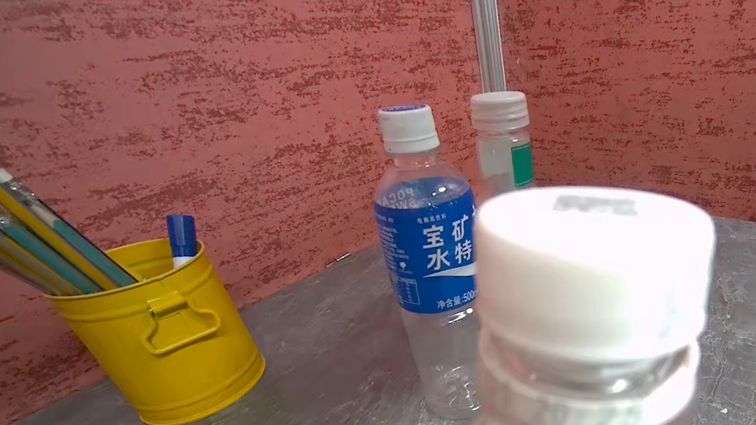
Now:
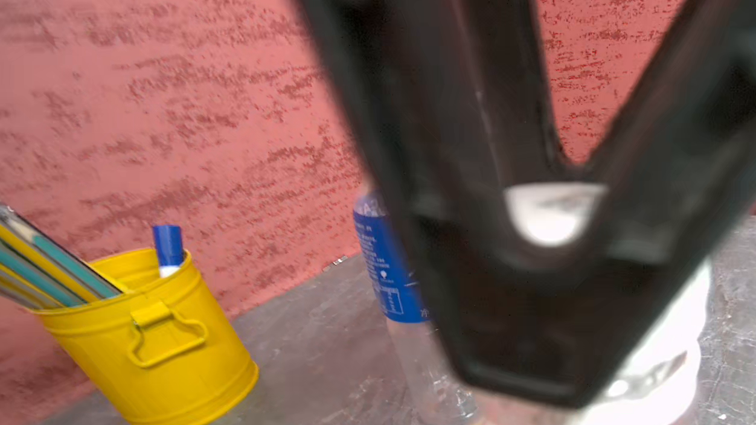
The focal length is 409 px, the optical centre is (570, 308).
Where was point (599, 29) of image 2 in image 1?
[602, 37]
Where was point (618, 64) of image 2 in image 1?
[620, 71]
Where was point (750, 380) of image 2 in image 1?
[750, 376]
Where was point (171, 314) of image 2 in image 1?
[185, 302]
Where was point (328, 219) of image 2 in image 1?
[332, 216]
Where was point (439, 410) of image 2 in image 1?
[448, 401]
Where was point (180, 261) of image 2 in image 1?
[194, 251]
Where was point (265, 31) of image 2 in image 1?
[277, 29]
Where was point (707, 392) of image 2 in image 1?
[709, 387]
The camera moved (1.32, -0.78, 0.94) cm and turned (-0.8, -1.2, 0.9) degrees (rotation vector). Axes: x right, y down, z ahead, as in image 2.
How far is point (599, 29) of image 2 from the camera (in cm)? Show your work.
Same point in image 1: (602, 37)
Lens distortion: small, but non-square pixels can throw off triangulation
Depth ≈ 65.5 cm
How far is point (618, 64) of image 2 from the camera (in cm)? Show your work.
Same point in image 1: (620, 71)
Lens distortion: small, but non-square pixels can throw off triangulation
Depth ≈ 66.7 cm
